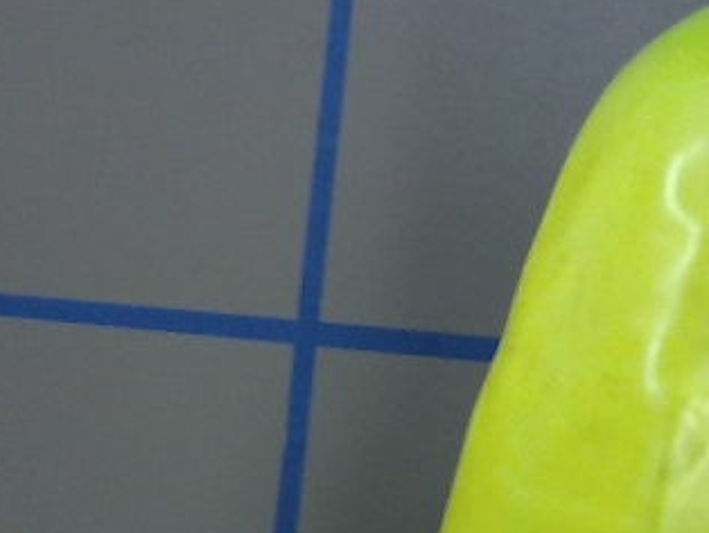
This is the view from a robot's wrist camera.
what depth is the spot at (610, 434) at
I'd say 0.149 m.
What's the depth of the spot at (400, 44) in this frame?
Depth: 0.443 m.
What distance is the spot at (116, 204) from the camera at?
0.476 m from the camera.
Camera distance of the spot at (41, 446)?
The spot at (41, 446) sits about 0.468 m away.
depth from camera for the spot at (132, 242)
Maybe 0.470 m.
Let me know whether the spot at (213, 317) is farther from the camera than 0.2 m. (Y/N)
Y.
